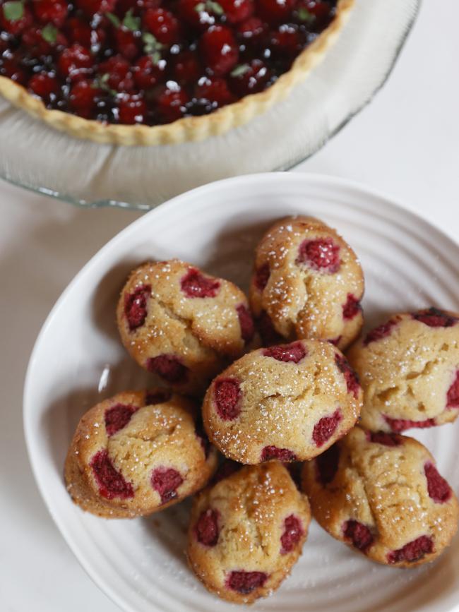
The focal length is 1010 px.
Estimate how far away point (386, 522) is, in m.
0.400
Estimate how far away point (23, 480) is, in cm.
45.4
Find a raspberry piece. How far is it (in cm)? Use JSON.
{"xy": [407, 423], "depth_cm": 41.5}
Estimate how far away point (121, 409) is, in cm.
41.2
